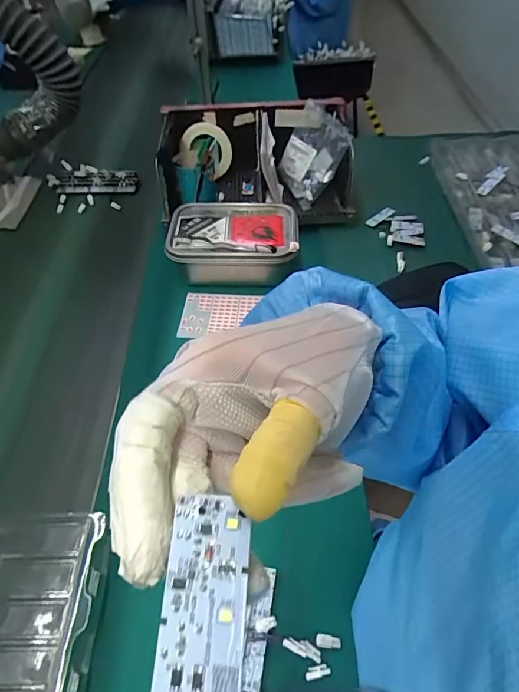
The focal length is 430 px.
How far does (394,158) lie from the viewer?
104.4 cm

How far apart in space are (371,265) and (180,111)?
53.9cm

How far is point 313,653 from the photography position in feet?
1.506

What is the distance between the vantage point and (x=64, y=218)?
992mm

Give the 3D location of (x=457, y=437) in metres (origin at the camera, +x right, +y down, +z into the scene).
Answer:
(0.152, 0.070, 0.330)

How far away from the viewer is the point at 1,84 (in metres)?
1.449

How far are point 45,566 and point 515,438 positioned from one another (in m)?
0.536

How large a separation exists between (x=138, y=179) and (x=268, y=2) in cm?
95.2

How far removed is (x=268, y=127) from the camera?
933 mm

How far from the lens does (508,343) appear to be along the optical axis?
0.278 meters

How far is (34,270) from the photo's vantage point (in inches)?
37.01

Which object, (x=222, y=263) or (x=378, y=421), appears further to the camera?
(x=222, y=263)

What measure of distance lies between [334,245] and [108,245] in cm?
49.4

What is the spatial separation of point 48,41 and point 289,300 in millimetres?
887

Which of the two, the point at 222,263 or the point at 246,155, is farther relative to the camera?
the point at 246,155

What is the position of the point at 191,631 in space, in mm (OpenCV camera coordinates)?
(-19, 79, 119)

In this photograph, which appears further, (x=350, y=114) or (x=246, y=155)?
(x=350, y=114)

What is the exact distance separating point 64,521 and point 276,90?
1.440m

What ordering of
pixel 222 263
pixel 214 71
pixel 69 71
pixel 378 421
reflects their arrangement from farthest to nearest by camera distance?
pixel 214 71
pixel 69 71
pixel 222 263
pixel 378 421

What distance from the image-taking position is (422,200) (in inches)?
39.10

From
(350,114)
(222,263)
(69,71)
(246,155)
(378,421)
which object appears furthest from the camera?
(350,114)

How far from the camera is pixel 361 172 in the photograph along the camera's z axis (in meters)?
0.985

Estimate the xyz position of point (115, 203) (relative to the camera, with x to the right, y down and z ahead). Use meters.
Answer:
(-0.340, -0.337, 1.020)
